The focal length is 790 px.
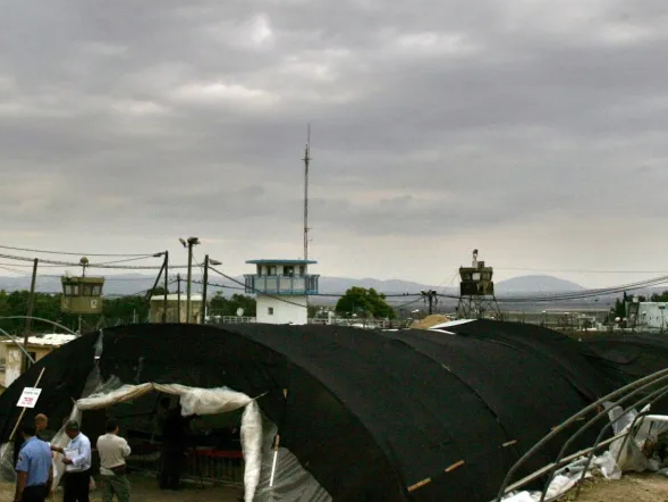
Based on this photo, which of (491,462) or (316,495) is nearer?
(316,495)

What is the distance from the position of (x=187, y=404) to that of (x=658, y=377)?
20.5 ft

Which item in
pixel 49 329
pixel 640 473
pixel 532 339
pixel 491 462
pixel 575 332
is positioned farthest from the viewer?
pixel 49 329

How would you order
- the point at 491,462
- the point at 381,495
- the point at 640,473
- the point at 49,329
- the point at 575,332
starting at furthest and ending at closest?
the point at 49,329 > the point at 575,332 > the point at 640,473 > the point at 491,462 > the point at 381,495

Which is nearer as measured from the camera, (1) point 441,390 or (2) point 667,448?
(1) point 441,390

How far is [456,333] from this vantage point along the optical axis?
19.3 metres

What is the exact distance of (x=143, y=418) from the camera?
1605cm

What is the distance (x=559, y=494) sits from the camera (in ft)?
40.7

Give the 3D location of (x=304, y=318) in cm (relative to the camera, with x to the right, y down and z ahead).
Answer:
(-162, 371, 4325)

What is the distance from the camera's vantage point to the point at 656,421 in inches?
596

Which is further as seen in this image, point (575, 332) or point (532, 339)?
point (575, 332)

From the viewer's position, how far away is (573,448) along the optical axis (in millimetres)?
15016

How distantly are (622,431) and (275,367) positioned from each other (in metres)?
8.17

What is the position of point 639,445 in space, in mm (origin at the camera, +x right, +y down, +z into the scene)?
(5824, 3716, 15191)

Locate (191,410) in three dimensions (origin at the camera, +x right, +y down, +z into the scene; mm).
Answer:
(-2037, 2271, 11232)

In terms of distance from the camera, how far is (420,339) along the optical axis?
15508mm

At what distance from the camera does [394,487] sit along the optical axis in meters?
9.40

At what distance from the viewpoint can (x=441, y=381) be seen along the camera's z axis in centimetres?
1296

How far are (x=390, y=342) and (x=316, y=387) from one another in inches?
150

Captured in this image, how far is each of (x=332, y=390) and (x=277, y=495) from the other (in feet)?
4.96

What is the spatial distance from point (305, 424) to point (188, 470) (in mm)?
4154

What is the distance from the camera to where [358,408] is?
10142 millimetres

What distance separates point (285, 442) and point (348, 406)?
1032mm
